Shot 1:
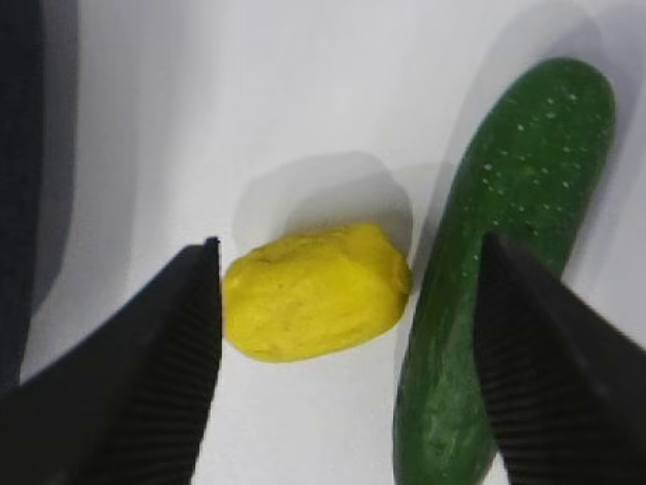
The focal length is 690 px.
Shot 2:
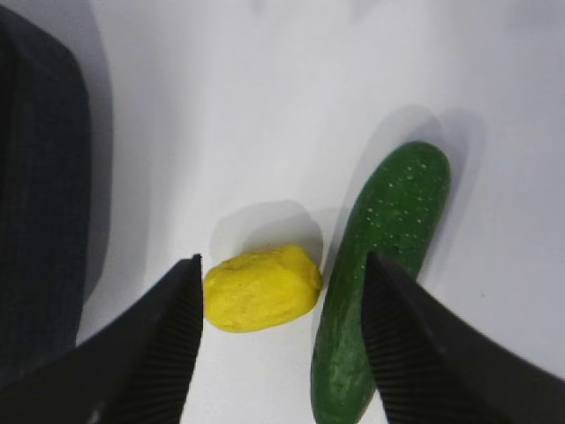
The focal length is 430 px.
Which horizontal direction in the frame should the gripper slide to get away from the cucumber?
Left.
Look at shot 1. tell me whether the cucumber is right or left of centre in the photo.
Right.
